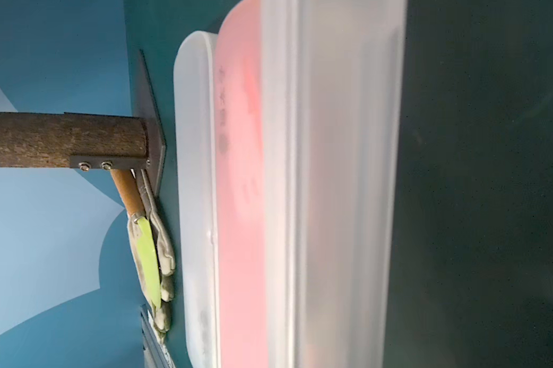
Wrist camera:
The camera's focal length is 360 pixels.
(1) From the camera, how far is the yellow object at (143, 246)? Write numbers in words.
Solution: forty-two centimetres
